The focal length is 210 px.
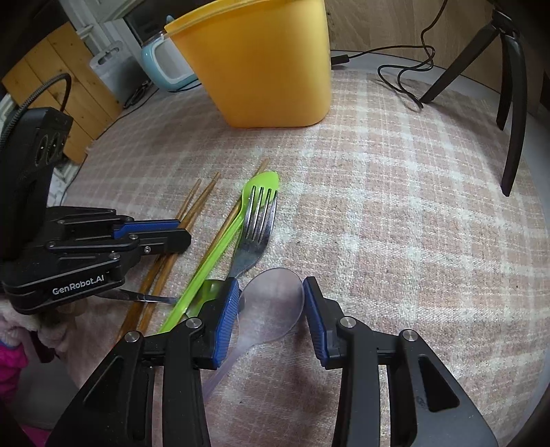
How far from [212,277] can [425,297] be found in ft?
0.484

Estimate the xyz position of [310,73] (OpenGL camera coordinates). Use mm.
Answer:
(31, 126, -136)

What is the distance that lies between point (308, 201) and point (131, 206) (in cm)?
20.3

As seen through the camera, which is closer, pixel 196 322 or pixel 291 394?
pixel 196 322

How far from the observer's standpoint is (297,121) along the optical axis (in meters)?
0.184

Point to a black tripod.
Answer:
[508, 102]

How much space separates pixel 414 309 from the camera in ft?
0.334

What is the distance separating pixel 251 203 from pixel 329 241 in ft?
0.206

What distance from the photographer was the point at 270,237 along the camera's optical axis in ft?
0.487

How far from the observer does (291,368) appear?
10.7 cm

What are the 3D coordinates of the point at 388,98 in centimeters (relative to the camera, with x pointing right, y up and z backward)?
(13.9, 15.3, -18.7)

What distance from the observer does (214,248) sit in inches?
5.94

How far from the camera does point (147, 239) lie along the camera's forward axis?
0.127 metres

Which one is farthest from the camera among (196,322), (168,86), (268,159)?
(168,86)

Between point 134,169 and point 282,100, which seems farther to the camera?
point 134,169

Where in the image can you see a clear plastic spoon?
[271, 303]

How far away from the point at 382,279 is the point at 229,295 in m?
0.092

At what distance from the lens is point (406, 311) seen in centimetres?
10.3

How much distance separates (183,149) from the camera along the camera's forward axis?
0.755 ft
